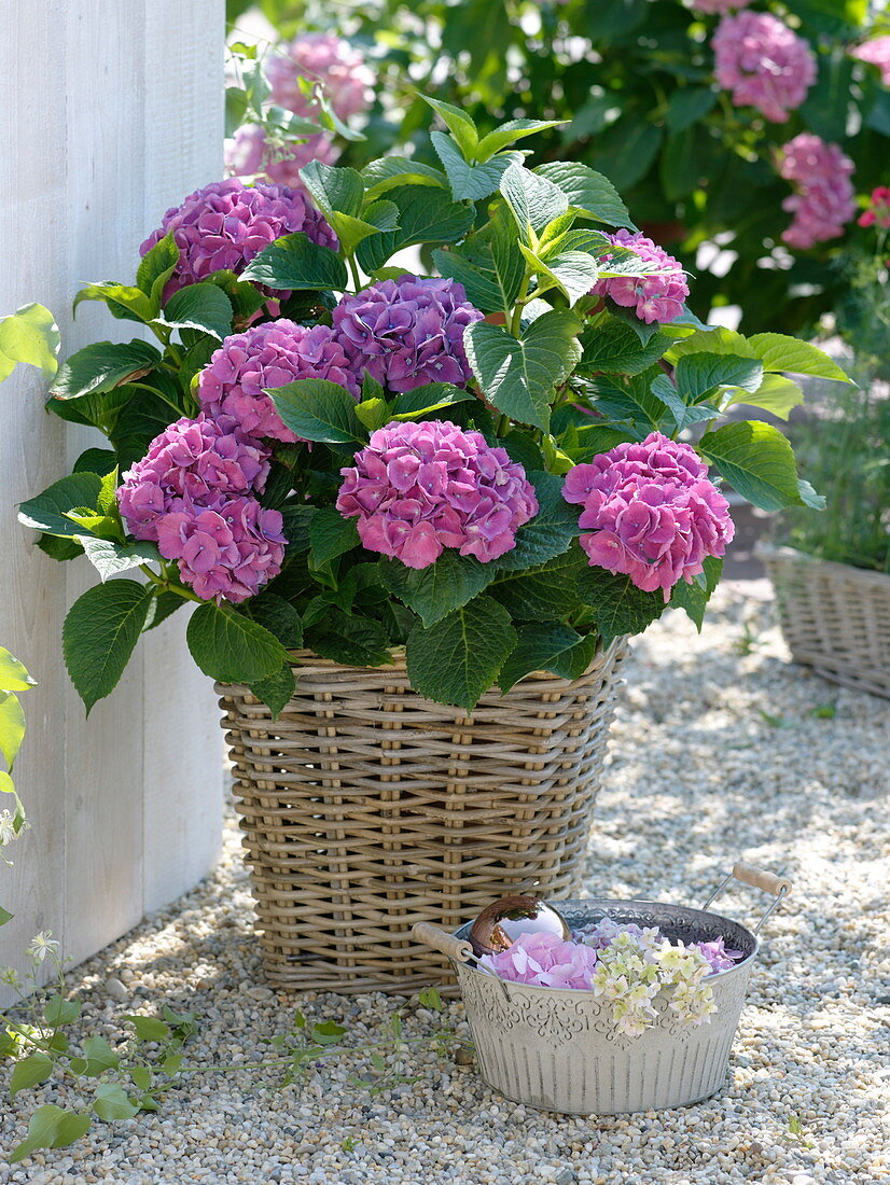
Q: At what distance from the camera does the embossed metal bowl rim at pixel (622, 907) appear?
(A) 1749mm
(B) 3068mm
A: (A) 1749mm
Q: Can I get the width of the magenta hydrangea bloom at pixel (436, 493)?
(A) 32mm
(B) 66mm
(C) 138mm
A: (C) 138mm
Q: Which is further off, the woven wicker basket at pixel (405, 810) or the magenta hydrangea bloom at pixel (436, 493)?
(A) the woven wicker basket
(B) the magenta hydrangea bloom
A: (A) the woven wicker basket
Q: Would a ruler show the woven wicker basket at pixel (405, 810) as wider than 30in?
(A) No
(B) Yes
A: (A) No
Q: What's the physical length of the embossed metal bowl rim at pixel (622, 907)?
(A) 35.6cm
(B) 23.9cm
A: (B) 23.9cm
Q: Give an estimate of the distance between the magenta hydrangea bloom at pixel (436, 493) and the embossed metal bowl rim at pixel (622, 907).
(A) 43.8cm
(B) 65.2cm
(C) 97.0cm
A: (A) 43.8cm
